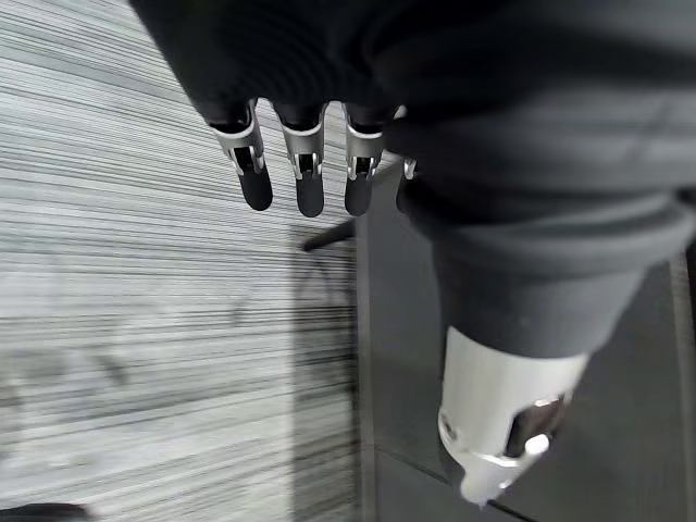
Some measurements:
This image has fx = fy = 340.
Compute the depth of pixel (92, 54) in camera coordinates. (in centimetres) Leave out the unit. 55
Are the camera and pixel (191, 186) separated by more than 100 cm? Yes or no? no
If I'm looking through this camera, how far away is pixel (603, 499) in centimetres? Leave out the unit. 28
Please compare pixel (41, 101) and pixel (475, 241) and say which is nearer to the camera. pixel (475, 241)
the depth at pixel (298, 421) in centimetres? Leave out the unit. 67
